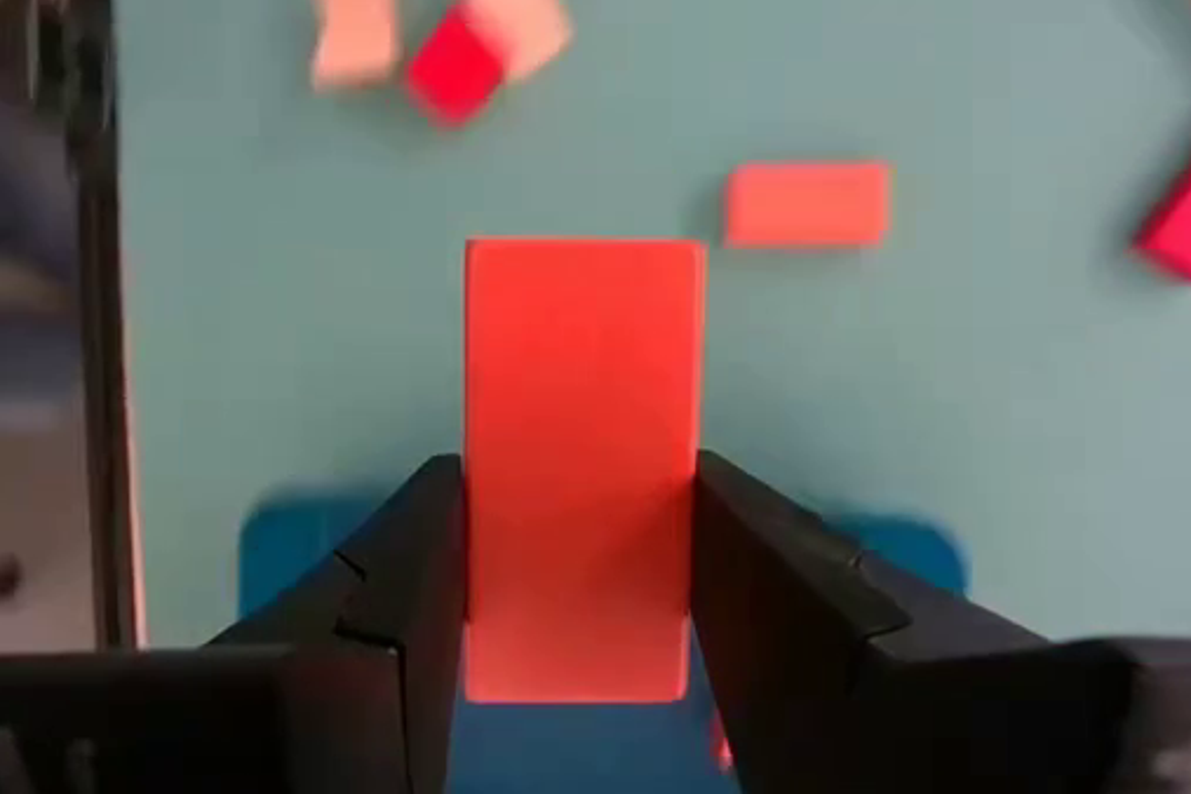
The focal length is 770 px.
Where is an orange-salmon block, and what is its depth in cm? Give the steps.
Position in the image: (795, 205)
Endpoints: (727, 204), (886, 204)
Apparent span = 886 - 727 = 159 px
Physical span ≈ 6.4 cm
Distance = focal length · physical span / apparent span = 770 · 6.4 / 159 = 31.0 cm
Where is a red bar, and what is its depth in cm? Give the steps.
Position in the image: (581, 308)
Endpoints: (584, 243), (584, 701)
Apparent span = 701 - 243 = 458 px
Physical span ≈ 6.3 cm
Distance = focal length · physical span / apparent span = 770 · 6.3 / 458 = 10.6 cm
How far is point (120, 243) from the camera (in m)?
0.350
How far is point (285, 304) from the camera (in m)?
0.344
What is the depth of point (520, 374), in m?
0.102
